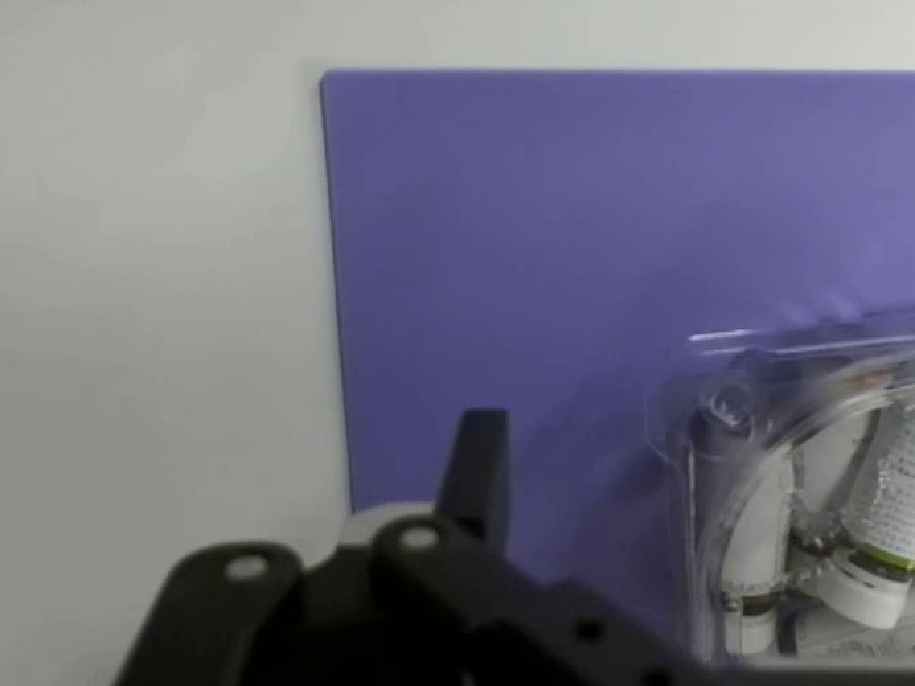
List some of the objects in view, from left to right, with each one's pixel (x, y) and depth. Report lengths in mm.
- white paint tube: [753, 571]; 282 mm
- white paint tube: [827, 464]; 273 mm

